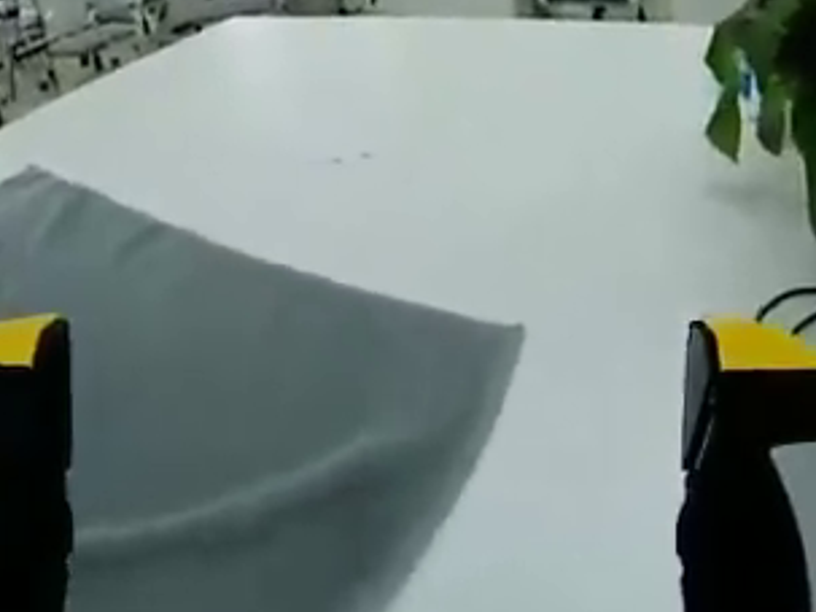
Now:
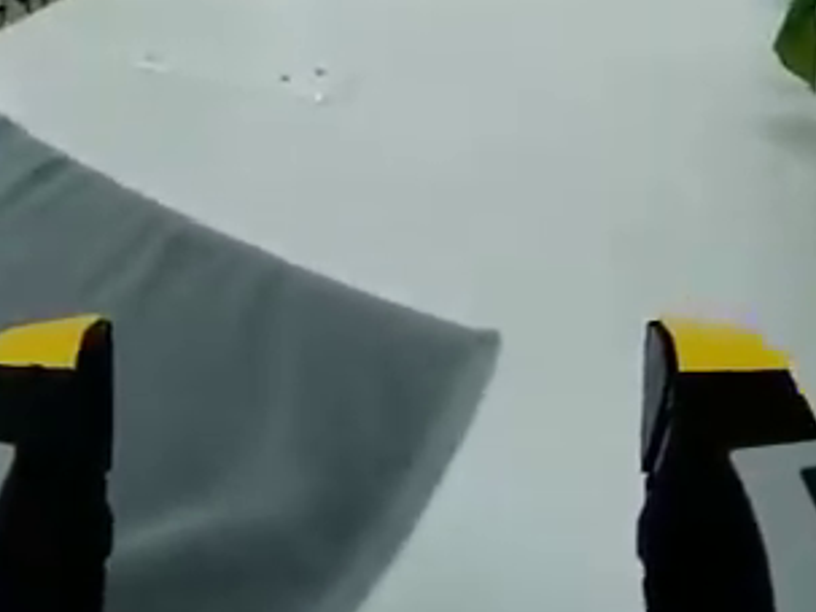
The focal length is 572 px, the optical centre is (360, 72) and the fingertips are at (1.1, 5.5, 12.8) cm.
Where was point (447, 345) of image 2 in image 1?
[476, 339]
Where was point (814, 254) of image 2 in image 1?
[728, 273]
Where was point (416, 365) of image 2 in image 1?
[448, 357]
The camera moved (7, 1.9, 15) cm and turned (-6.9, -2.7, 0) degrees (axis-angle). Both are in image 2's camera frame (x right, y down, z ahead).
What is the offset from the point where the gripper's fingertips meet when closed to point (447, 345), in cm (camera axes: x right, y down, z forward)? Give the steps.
Same point in image 1: (476, 339)
Lens distortion: too large to triangulate
Depth: about 23.6 cm
Right of the camera: about 3.9 cm
Down from the camera: about 12.3 cm
From the fingertips = (right, down, depth) - fingertips = (3.9, 12.3, 23.6) - (1.1, 5.5, 12.8) = (2.8, 6.8, 10.8) cm
Between the fingers? no
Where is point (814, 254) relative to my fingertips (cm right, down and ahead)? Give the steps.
Same point in image 1: (728, 273)
Lens distortion: too large to triangulate
Depth: about 22.0 cm
Right of the camera: about 24.1 cm
Down from the camera: about 9.7 cm
From the fingertips = (right, down, depth) - fingertips = (24.1, 9.7, 22.0) - (1.1, 5.5, 12.8) = (23.0, 4.2, 9.2) cm
Between the fingers? no
